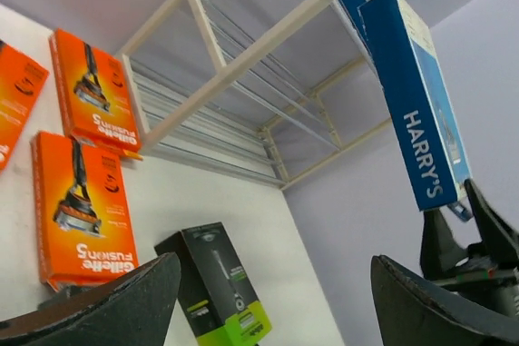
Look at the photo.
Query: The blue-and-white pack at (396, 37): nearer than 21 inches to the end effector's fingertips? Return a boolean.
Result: true
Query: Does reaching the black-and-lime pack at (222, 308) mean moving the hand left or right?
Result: left
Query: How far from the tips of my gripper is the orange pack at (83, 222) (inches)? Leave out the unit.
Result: 12.9
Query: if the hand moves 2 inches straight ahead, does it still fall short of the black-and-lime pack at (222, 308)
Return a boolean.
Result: true
